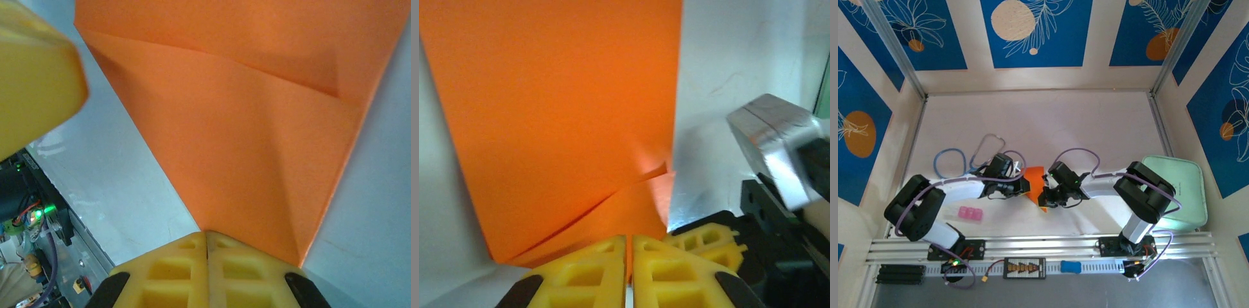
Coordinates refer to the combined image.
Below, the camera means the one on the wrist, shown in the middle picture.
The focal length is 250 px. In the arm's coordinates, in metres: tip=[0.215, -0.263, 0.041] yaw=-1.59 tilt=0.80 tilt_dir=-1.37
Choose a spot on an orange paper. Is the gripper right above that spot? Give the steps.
Orange paper: pixel (560, 115)
Where the gripper would land: (590, 223)
Offset right in the image ≈ -0.009 m
Offset up in the image ≈ 0.048 m
Image right, in the arm's axes = (cos(yaw), sin(yaw)) = (cos(-1.59), sin(-1.59)) = (-0.019, -1.000)
Image up, in the arm's axes = (-sin(yaw), cos(yaw)) = (1.000, -0.019)
Move = offset right × image right + offset up × image up = -0.009 × (-0.019, -1.000) + 0.048 × (1.000, -0.019) = (0.048, 0.008) m
New position = tip + move = (0.215, -0.263) + (0.048, 0.008) = (0.263, -0.255) m
Distance to move = √(0.048² + 0.008²) = 0.049 m
Lined up (within 0.02 m)? 0.049 ≥ 0.02, so no
